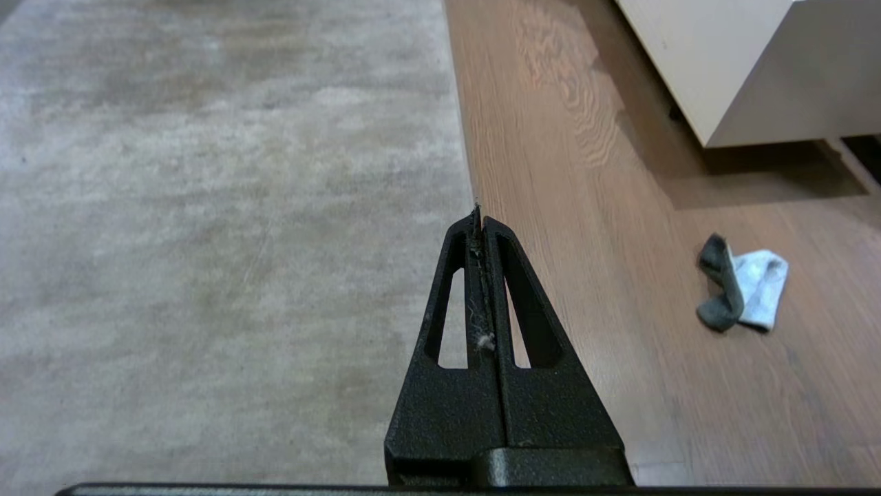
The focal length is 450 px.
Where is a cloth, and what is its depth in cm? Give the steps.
Pixel: (751, 274)
Edge pixels: (725, 330), (746, 254)
Size in the image = sqrt((746 - 725)^2 + (330 - 254)^2) = 79 px
Physical size: about 14.4 cm
Distance = focal length * physical size / size in the image = 450 * 14.4 / 79 = 82.0 cm
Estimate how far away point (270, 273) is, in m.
0.874
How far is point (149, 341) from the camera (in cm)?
80.3
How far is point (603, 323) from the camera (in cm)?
80.0
